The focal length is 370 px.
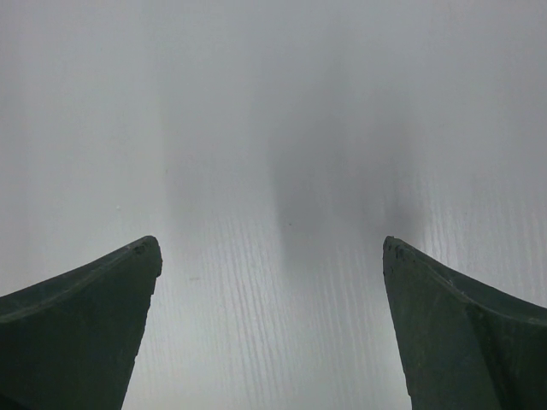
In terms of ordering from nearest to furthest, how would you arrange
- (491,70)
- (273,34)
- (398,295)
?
1. (398,295)
2. (491,70)
3. (273,34)

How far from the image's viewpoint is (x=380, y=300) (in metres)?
0.21

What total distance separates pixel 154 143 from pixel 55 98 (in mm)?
88

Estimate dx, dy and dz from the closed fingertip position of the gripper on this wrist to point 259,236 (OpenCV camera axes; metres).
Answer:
(-0.006, 0.003, 0.083)

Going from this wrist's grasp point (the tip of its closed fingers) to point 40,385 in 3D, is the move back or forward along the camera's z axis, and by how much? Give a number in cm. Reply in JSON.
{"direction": "back", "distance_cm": 7.0}

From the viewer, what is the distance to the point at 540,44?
194mm

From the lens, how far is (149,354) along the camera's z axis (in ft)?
0.83

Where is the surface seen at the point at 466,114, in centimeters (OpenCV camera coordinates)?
(10.9, -5.1, 20.3)

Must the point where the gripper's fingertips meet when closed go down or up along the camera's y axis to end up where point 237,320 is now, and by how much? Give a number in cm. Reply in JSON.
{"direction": "down", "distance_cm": 5.7}

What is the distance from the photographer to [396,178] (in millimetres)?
213

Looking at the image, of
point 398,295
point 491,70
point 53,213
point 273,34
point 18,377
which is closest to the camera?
point 18,377

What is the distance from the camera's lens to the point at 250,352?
0.23 m

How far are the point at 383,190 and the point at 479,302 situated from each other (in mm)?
139

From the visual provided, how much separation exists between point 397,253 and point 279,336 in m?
0.13

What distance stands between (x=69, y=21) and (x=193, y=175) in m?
0.15

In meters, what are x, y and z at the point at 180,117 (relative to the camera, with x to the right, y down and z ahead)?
(-0.061, -0.058, 0.244)

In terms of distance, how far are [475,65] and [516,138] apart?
47 millimetres

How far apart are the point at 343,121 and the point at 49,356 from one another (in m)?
0.18

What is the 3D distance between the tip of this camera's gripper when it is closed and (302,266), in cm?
8.2

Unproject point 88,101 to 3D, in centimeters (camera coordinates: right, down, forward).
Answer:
(-13.1, -7.4, 26.1)

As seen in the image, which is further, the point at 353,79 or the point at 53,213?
the point at 53,213

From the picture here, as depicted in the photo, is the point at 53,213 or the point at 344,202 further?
the point at 53,213

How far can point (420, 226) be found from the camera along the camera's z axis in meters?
0.21

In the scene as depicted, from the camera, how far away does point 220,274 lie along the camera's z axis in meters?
0.24

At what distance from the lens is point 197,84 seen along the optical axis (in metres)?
0.24

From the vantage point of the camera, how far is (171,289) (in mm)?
247

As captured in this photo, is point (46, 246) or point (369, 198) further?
point (46, 246)
